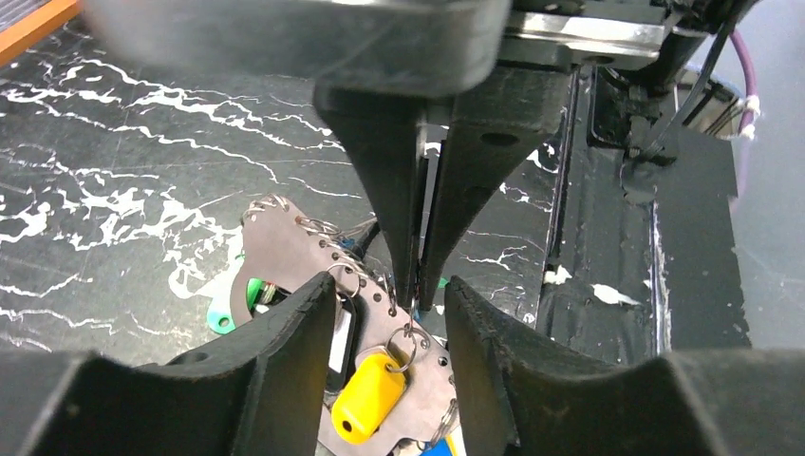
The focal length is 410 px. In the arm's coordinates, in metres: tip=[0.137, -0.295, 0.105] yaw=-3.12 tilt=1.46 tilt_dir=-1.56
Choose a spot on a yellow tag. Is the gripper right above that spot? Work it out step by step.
Yellow tag: pixel (370, 394)
Spot straight below the gripper: (388, 280)
Error right in the image ≈ -0.005 m
Error up in the image ≈ -0.030 m
Image right, in the arm's axes = (cos(yaw), sin(yaw)) = (cos(-3.12), sin(-3.12)) = (-1.000, -0.022)
Image up, in the arm's axes = (-sin(yaw), cos(yaw)) = (0.022, -1.000)
Move = error right · image right + error up · image up = -0.005 · (-1.000, -0.022) + (-0.030) · (0.022, -1.000) = (0.004, 0.030) m
Goal = tip + move = (0.137, -0.295) + (0.004, 0.030) = (0.141, -0.265) m
Length of the move = √(0.004² + 0.030²) = 0.030 m
Lined up (within 0.02 m)? 0.030 ≥ 0.02, so no
